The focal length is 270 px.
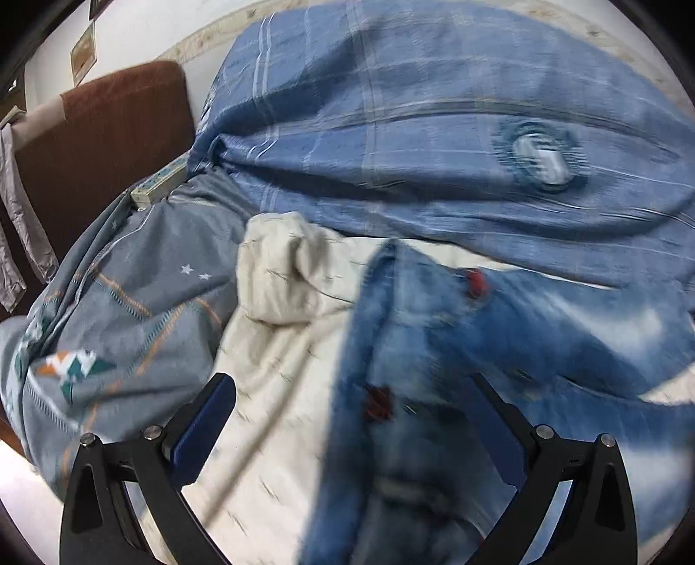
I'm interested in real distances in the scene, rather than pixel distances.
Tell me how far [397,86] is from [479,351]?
0.354m

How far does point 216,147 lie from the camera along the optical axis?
0.337 metres

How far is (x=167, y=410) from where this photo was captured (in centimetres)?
19.7

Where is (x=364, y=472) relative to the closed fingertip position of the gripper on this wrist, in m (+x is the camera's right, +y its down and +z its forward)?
(0.013, 0.095, 0.038)

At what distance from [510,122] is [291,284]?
1.194 ft

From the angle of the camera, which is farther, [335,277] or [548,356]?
[335,277]

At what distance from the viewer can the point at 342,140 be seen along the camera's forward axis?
0.321 metres

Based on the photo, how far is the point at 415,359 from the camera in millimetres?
232

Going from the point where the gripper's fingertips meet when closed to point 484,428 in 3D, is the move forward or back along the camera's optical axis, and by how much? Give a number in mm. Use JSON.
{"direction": "back", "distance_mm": 47}

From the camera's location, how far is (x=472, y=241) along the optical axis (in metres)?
0.324

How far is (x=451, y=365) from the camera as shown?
0.721 ft

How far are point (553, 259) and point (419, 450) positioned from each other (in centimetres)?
31.6

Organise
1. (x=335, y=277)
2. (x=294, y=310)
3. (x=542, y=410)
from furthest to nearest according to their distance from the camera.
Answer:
(x=335, y=277) → (x=294, y=310) → (x=542, y=410)

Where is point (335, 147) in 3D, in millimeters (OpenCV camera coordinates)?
(-14, -203, 318)

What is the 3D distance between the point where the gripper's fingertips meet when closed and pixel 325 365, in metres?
0.143

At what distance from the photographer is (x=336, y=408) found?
7.84 inches

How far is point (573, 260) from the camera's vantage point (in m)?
0.283

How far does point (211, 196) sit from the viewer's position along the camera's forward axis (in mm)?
356

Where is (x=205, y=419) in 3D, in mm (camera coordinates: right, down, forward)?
(-50, 43, 79)

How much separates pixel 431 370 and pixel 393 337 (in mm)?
51

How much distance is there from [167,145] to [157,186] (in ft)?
1.324

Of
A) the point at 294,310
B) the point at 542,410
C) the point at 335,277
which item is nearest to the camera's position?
the point at 542,410

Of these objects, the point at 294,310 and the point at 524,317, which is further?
the point at 294,310

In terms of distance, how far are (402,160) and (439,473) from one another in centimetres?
33.2

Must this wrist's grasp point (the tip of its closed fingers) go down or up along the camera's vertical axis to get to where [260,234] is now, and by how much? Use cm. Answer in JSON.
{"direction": "up", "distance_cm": 10.6}

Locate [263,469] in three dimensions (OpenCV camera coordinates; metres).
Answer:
(-0.074, 0.151, 0.193)

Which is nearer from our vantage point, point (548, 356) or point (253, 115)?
point (548, 356)
